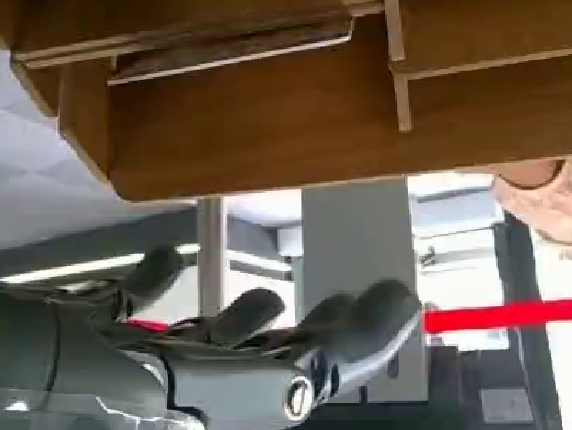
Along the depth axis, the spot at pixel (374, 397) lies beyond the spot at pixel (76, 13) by 86.4 centimetres.
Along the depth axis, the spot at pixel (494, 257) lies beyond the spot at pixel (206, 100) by 322.3 centimetres.
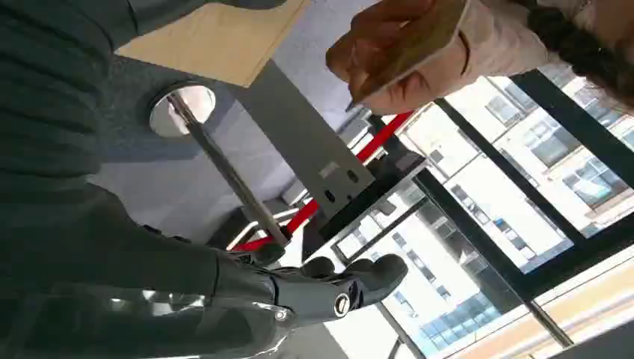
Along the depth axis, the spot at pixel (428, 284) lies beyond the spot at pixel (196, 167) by 112.7 centimetres.
